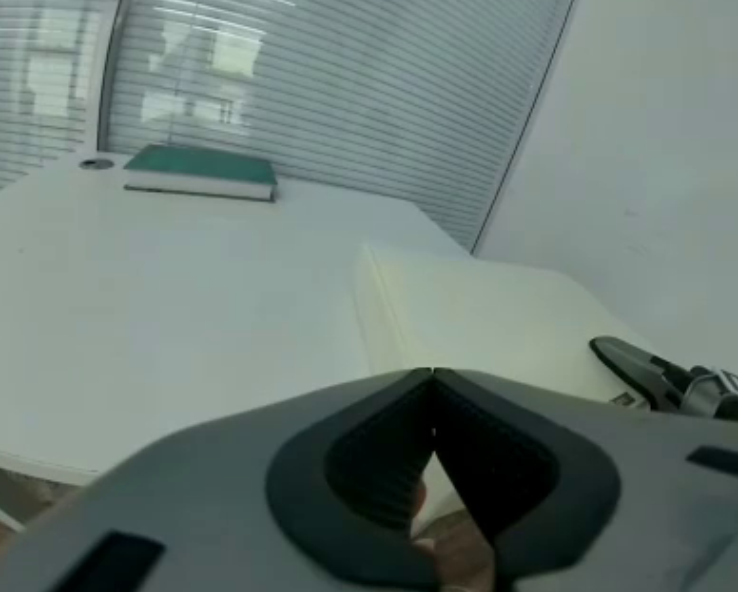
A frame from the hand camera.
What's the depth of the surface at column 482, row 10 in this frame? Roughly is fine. 0.46 m.
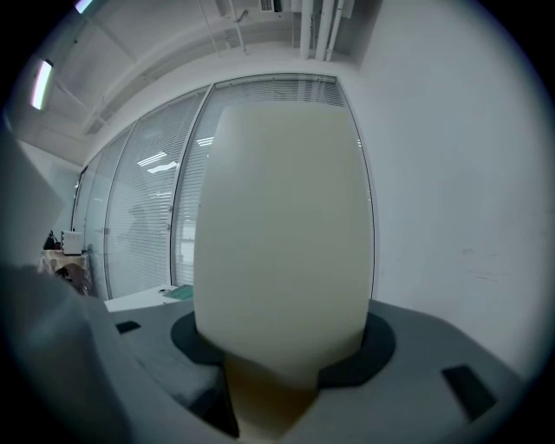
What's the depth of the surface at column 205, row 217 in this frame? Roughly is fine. 0.06 m.
